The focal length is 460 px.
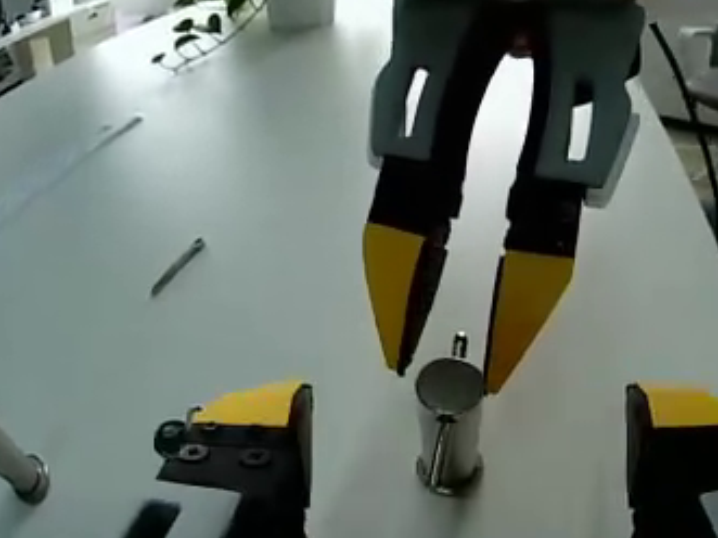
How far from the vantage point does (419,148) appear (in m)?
0.139

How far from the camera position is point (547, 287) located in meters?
0.125

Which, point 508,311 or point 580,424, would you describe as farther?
point 580,424

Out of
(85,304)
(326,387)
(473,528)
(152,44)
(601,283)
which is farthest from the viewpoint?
(152,44)

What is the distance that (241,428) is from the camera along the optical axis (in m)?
0.095

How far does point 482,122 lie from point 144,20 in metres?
3.607

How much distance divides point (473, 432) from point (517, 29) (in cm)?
13.6

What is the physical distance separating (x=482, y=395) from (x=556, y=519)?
0.248ft

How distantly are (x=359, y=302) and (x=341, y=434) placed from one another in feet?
0.256

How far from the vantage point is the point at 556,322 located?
8.57 inches

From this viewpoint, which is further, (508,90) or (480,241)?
(508,90)

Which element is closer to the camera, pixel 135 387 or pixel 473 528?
pixel 473 528

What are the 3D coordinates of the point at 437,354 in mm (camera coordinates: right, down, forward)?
(36, 41, 214)

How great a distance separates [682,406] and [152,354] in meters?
0.234

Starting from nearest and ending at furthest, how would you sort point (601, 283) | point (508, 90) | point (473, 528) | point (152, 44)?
1. point (473, 528)
2. point (601, 283)
3. point (508, 90)
4. point (152, 44)

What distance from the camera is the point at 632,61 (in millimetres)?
113

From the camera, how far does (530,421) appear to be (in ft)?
0.589

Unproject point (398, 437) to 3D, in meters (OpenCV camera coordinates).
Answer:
(0.014, 0.071, 0.185)

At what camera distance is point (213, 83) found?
0.553 m

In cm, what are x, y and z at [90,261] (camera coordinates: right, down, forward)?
(-19.5, 0.4, 29.0)

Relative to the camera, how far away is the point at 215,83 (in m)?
0.547

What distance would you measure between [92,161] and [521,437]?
1.478 ft

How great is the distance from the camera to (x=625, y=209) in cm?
27.7
